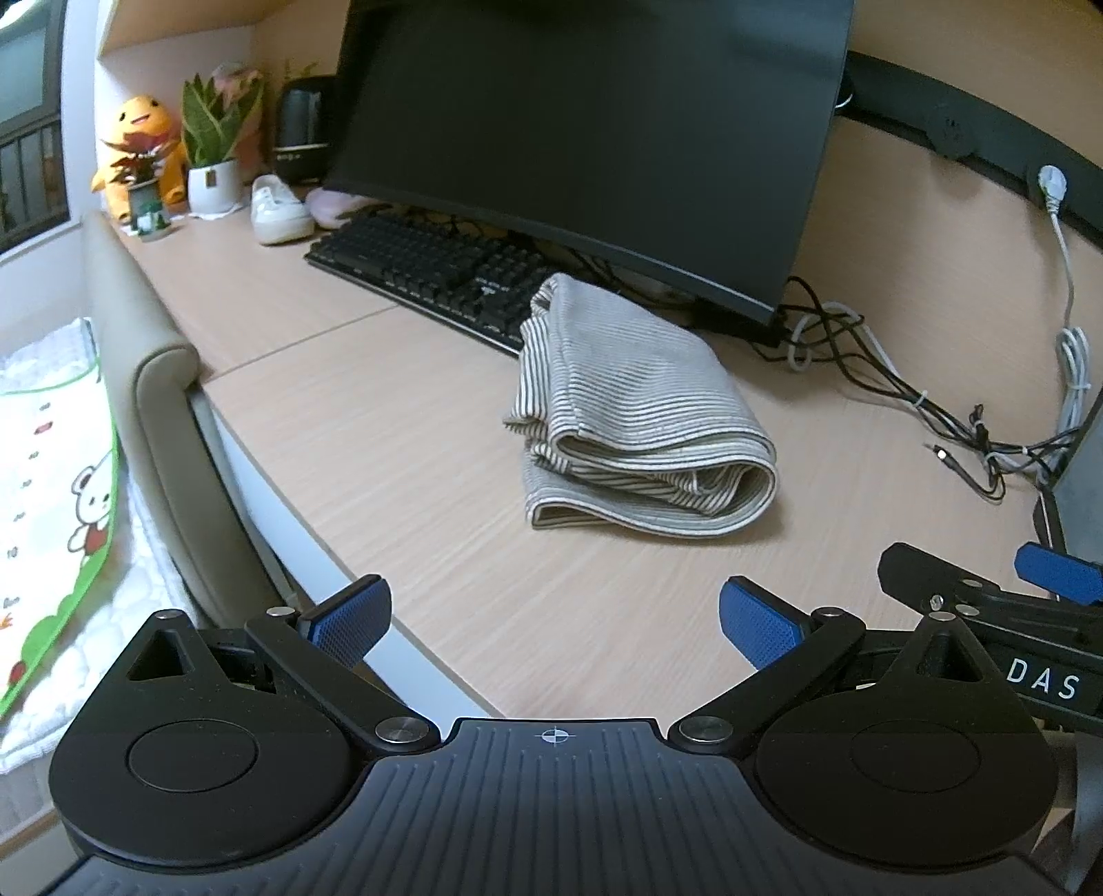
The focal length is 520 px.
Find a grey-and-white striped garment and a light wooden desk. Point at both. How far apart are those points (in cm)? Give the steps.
Grey-and-white striped garment: pixel (635, 414), depth ~ 30.7 cm
Light wooden desk: pixel (414, 469), depth ~ 34.1 cm
Gap across the image ~ 14.6 cm
Depth gap = 34.1 - 30.7 = 3.4 cm
Total distance = sqrt(gap across the image**2 + depth gap**2) = sqrt(14.6**2 + 3.4**2) = 15.0 cm
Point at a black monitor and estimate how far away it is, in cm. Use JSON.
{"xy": [593, 138], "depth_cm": 41.5}
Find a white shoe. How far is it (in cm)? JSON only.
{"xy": [276, 207], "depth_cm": 70.0}
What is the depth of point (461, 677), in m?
0.23
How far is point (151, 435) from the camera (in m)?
0.37
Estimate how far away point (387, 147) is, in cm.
57.4
